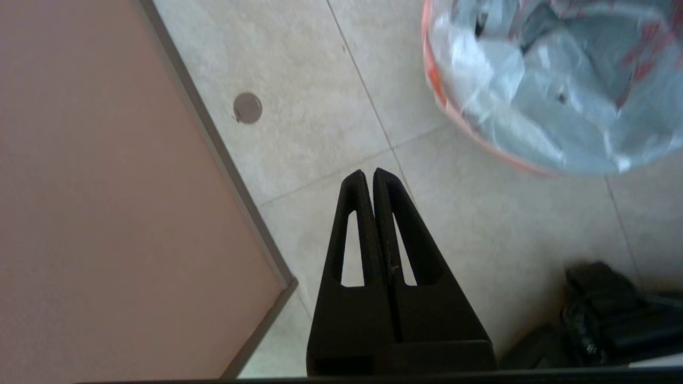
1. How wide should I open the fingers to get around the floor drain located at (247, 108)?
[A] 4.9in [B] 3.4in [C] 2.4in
[C]
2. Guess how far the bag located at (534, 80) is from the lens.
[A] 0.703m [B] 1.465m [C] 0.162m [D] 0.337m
[D]
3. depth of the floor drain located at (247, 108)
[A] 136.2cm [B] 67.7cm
[B]
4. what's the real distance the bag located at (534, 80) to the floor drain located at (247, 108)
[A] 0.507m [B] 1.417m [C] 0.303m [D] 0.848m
[A]
